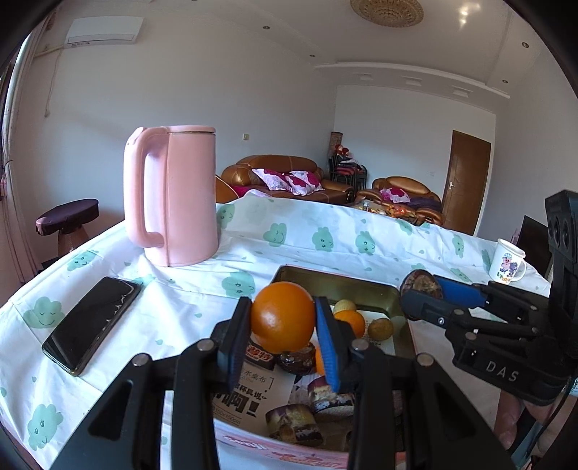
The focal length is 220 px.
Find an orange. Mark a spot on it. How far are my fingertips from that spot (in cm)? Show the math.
Where the fingertips would meet: pixel (282, 305), depth ≈ 13.1 cm
Orange: pixel (282, 316), depth ≈ 10.2 cm
Ahead = object depth - fingertip depth = 10.2 - 13.1 = -2.9 cm
Right of the fingertips ≈ 0.0 cm
Down from the fingertips ≈ -0.2 cm
Total distance = sqrt(ahead^2 + right^2 + down^2) = sqrt((-2.9)^2 + 0.0^2 + (-0.2)^2) = 2.9 cm
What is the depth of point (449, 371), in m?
0.162
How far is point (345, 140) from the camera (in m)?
4.288
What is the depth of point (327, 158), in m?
4.460
